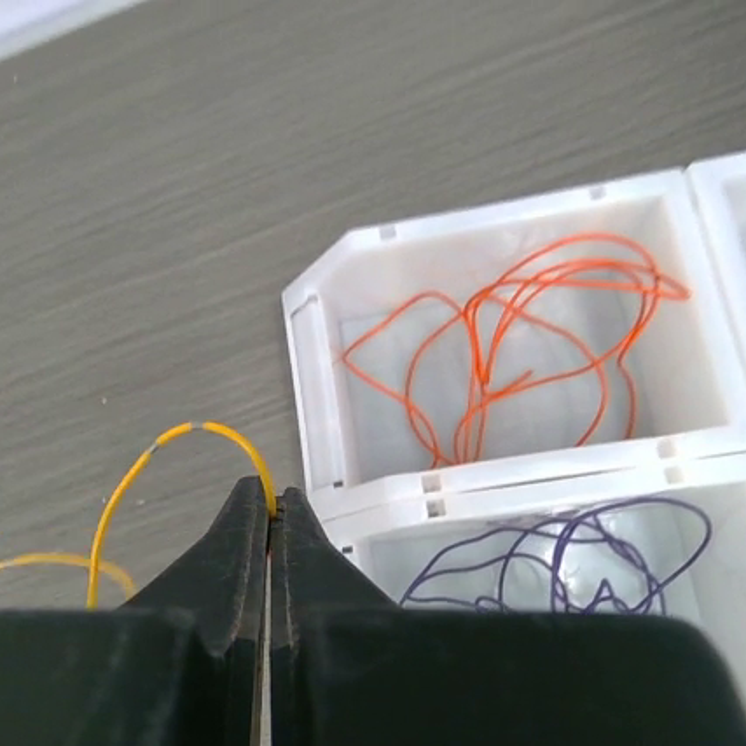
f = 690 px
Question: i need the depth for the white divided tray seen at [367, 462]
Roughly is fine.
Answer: about 14 inches

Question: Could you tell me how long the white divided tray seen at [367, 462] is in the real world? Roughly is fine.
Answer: about 7 inches

